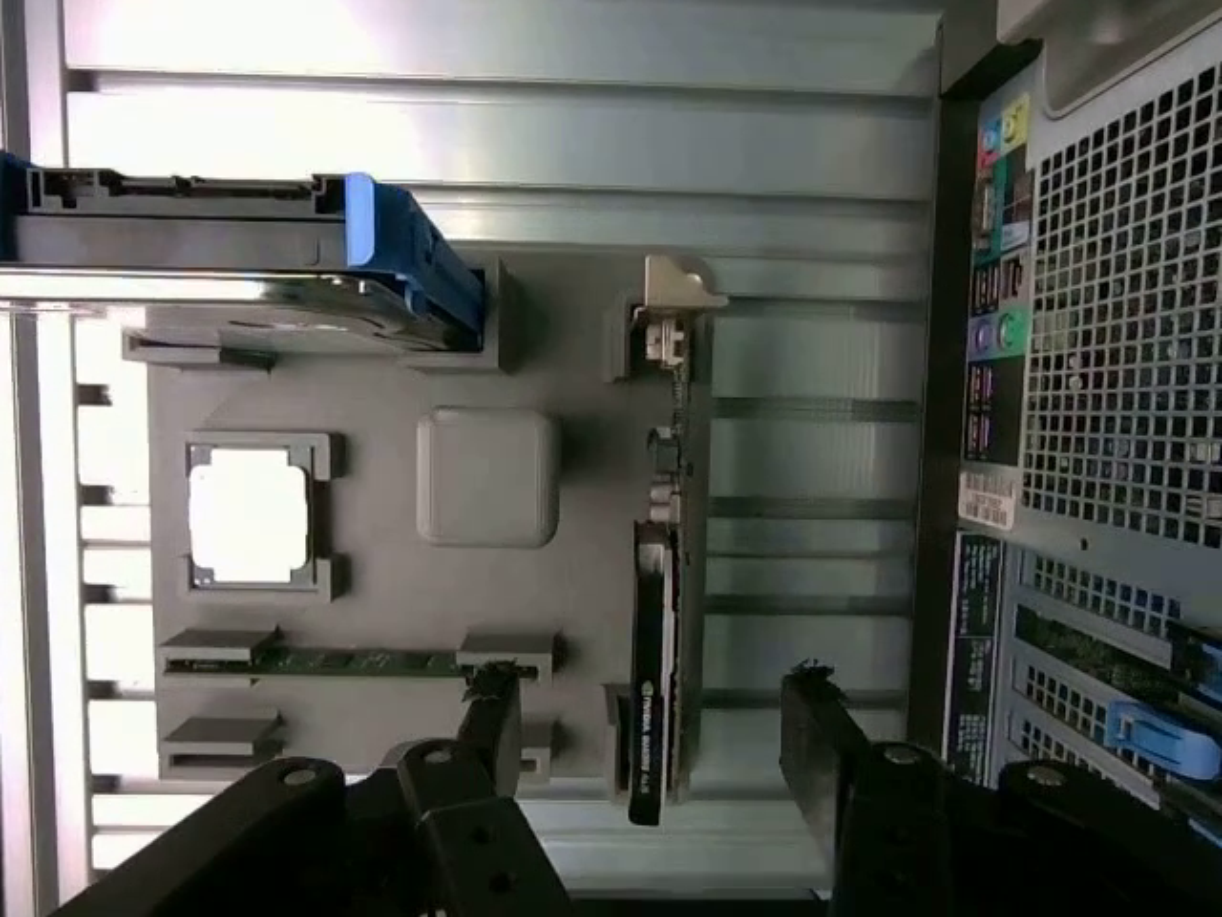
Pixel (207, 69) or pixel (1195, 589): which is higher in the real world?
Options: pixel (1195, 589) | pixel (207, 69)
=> pixel (1195, 589)
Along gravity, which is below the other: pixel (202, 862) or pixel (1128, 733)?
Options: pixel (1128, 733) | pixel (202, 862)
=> pixel (1128, 733)
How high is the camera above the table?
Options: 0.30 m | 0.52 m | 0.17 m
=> 0.30 m
